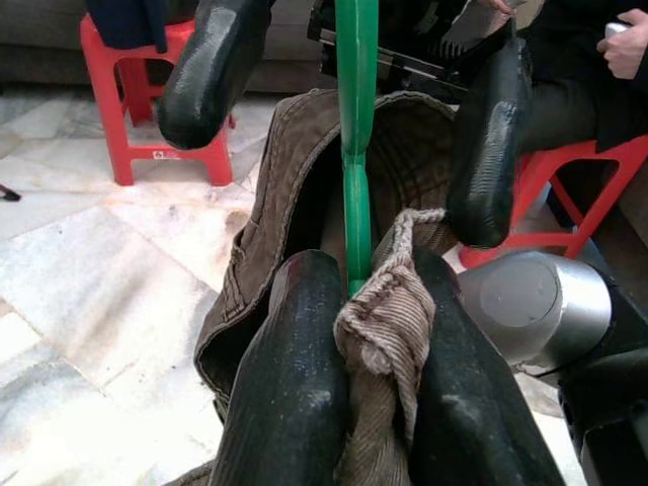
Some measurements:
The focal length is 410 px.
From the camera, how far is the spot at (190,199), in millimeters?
About 1193 millimeters from the camera.
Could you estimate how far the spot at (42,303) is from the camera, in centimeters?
It's about 92.9 centimeters away.
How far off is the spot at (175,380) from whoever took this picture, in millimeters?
I'd say 860 millimeters.
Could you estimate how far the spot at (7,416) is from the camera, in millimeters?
It's about 778 millimeters away.
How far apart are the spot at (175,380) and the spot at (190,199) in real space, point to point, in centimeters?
Roughly 54.2 centimeters.
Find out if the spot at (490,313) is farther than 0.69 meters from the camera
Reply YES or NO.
NO
